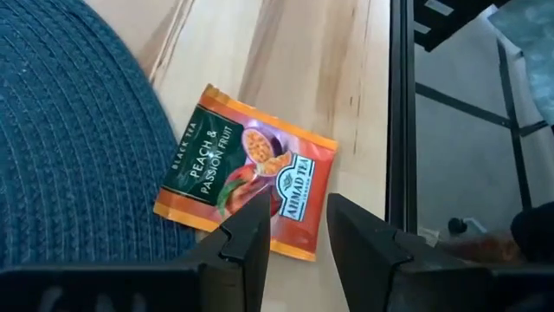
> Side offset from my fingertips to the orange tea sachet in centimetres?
2.5 cm to the left
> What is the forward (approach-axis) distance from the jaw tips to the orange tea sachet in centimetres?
3.0 cm
